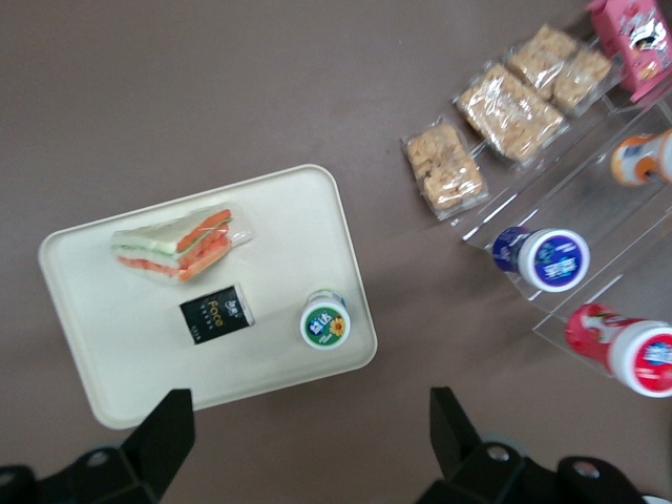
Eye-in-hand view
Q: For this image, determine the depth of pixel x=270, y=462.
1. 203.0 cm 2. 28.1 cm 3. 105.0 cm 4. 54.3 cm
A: 4
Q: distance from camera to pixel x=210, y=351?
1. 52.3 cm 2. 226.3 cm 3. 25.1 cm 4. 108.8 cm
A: 1
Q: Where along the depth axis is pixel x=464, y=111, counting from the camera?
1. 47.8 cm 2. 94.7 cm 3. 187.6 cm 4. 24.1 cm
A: 1
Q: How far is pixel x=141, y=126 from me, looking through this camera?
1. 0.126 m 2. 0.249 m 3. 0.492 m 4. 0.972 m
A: 3
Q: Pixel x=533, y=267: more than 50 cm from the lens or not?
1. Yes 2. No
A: 2
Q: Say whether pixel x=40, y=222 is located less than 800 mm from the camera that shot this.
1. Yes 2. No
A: 1
